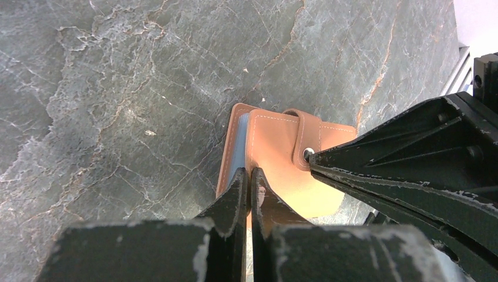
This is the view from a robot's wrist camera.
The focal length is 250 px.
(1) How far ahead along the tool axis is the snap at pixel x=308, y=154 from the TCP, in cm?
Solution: About 1.8 cm.
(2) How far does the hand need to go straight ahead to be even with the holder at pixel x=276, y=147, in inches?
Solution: About 0.5 in.
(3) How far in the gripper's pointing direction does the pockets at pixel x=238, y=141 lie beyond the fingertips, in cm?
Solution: About 1.6 cm.
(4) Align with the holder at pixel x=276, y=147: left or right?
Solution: Right.
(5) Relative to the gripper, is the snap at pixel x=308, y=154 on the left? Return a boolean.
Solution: False
